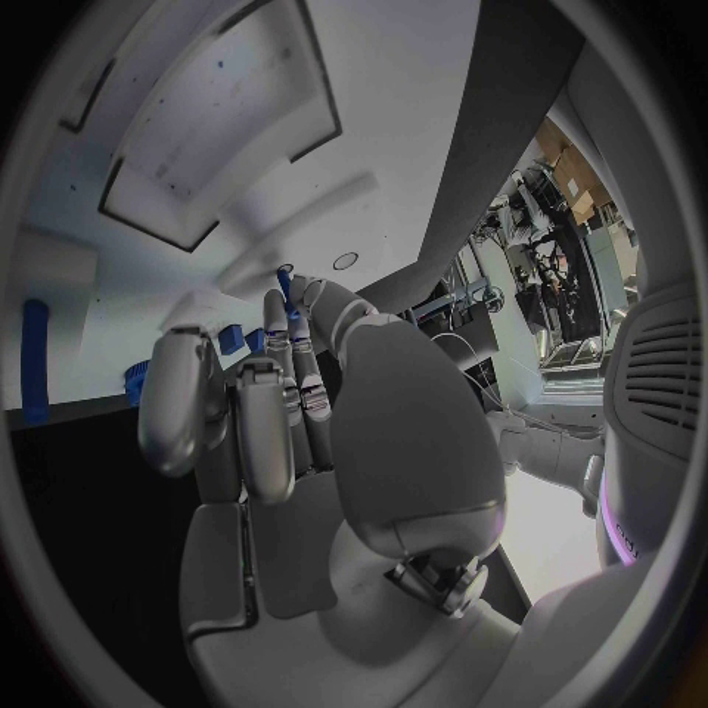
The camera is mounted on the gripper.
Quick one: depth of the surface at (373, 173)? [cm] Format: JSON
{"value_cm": 9.0}
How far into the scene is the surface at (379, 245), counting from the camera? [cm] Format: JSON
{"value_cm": 15.8}
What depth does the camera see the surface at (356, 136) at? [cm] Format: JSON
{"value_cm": 6.6}
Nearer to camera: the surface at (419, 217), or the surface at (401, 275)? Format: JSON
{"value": "surface at (419, 217)"}
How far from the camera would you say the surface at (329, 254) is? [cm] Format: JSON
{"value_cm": 13.7}
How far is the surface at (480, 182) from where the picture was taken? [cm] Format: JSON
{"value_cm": 12.6}
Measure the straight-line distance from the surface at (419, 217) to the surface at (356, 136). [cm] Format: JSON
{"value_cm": 10.1}
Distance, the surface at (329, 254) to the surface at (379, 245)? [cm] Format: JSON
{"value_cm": 4.8}
